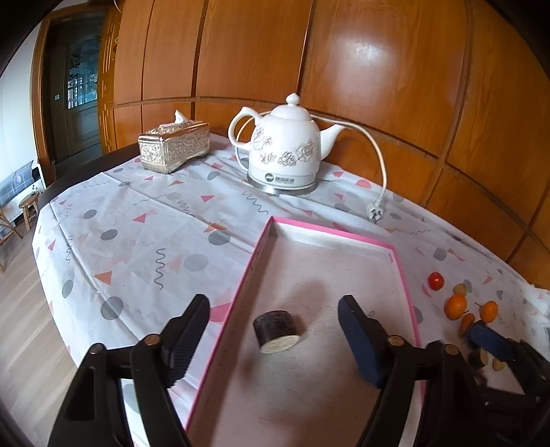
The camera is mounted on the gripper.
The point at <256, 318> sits 16.9 centimetres from the camera.
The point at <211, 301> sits 20.8 centimetres from the camera.
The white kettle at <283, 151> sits 35.6 centimetres from the camera.
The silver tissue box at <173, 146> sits 41.5 centimetres from the camera.
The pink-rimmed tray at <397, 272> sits 24.2 centimetres from the camera.
